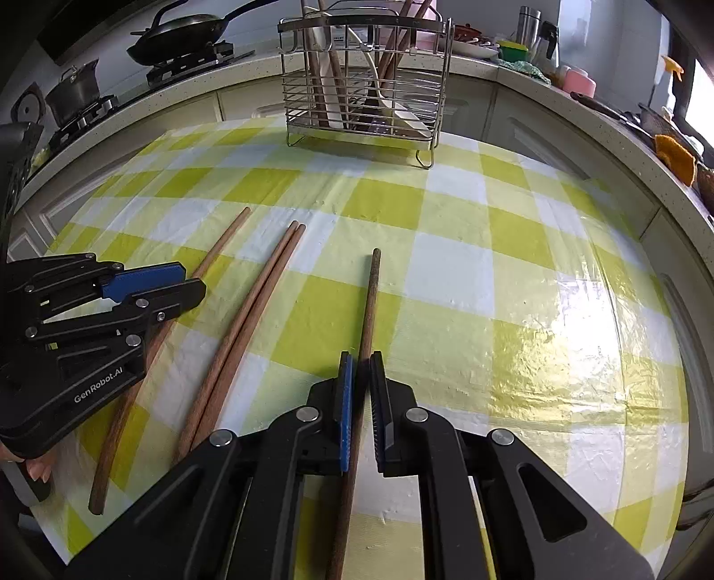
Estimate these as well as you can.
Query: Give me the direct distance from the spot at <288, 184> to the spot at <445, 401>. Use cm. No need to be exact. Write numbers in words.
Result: Twenty-one centimetres.
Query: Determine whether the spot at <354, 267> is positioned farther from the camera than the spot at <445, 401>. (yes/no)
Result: Yes.
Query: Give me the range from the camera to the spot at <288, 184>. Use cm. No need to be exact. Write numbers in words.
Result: Twenty-two centimetres.
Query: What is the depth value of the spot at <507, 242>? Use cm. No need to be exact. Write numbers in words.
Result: Nineteen centimetres.
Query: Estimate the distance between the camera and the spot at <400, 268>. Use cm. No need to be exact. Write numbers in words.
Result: Seventeen centimetres.
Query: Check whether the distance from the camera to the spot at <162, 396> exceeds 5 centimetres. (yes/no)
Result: Yes.
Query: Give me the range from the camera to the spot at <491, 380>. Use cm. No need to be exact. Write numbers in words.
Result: Thirteen centimetres.
